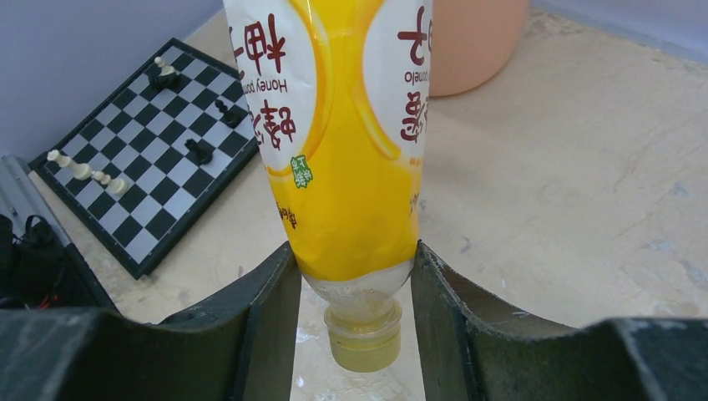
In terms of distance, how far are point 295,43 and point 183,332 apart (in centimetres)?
7.3

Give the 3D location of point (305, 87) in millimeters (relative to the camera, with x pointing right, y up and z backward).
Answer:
(-15, 31, -96)

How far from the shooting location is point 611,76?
0.461 meters

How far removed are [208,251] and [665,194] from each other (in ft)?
1.761

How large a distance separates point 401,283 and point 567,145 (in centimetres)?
38.9

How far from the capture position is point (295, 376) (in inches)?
15.04

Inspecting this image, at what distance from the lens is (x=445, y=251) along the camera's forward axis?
407 mm

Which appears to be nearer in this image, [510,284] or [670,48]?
[510,284]

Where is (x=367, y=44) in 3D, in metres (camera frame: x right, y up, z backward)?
(0.002, 0.041, -0.092)

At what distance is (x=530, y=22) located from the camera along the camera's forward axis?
20.71 inches

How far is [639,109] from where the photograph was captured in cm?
43.4

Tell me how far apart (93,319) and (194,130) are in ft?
1.823

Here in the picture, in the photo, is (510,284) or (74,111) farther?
(74,111)

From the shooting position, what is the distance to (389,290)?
134 mm

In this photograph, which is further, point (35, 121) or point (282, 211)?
point (35, 121)

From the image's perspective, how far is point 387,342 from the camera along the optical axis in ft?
0.505

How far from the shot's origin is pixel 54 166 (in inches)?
22.19

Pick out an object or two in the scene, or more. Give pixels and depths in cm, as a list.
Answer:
- bottle (338, 125): 10.0 cm
